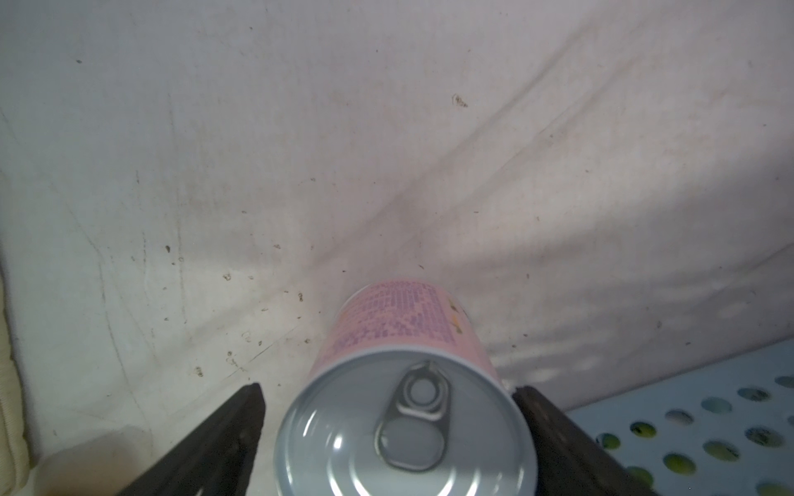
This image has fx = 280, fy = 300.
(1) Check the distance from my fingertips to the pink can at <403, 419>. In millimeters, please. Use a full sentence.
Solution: The distance separating the pink can at <403, 419> from the fingertips is 17 millimeters.
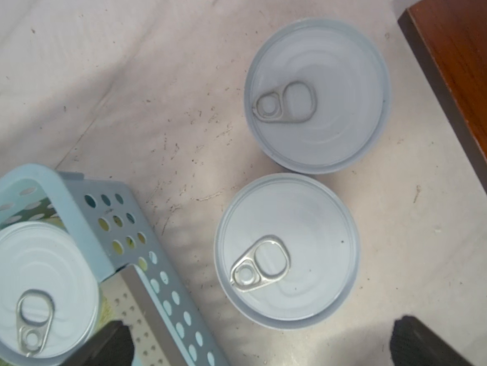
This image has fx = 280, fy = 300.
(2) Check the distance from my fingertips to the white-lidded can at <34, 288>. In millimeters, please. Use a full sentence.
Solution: The distance separating the white-lidded can at <34, 288> from the fingertips is 139 millimeters.
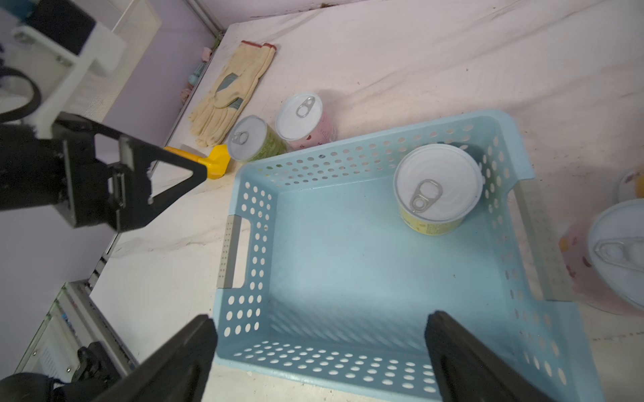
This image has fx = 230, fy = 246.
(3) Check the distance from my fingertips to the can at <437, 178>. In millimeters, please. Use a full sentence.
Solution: The distance separating the can at <437, 178> from the fingertips is 180 millimeters.
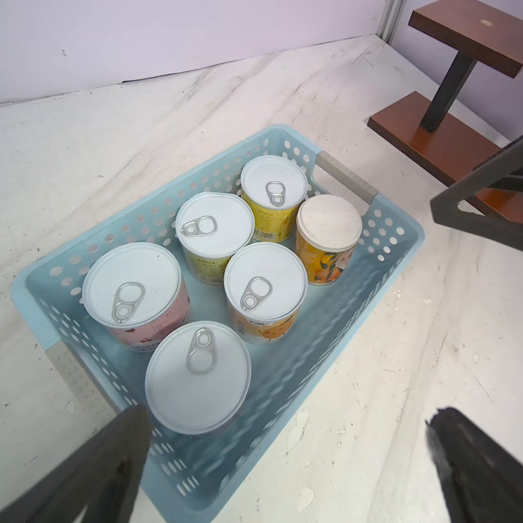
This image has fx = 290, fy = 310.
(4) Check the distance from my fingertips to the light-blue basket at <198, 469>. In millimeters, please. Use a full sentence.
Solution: The distance separating the light-blue basket at <198, 469> from the fingertips is 196 millimeters.
